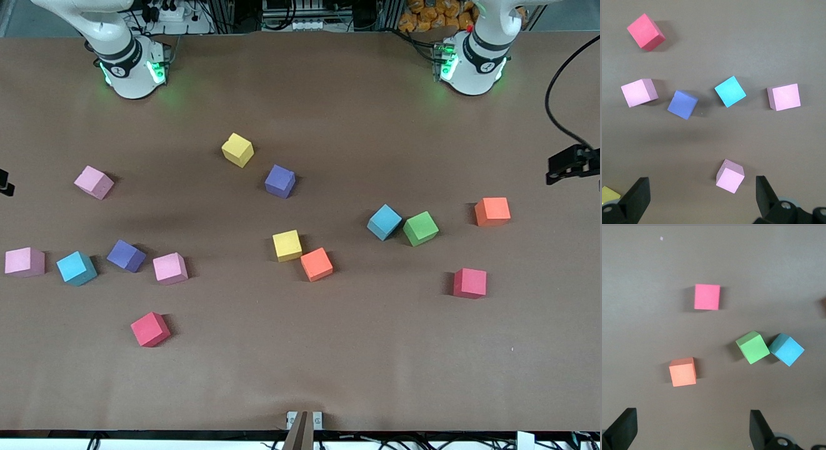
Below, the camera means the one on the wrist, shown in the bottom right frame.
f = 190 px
To grasp the orange cube at (682, 371), the gripper must open about 0.067 metres.
The orange cube at (682, 371) is at a depth of 0.512 metres.
The distance from the light blue cube at (787, 349) to the green cube at (753, 347) is 0.092 metres.
